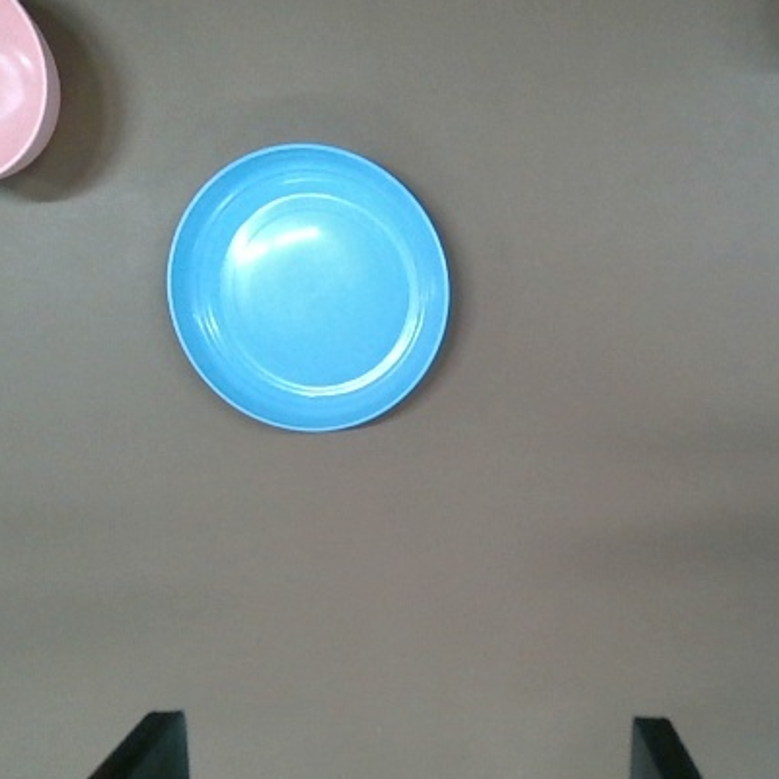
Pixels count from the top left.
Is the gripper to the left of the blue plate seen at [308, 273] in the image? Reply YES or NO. NO.
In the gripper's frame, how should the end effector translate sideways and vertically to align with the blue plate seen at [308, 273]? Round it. 10 centimeters to the left, then 15 centimeters up.
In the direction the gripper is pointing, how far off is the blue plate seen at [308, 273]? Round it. About 40 centimeters.
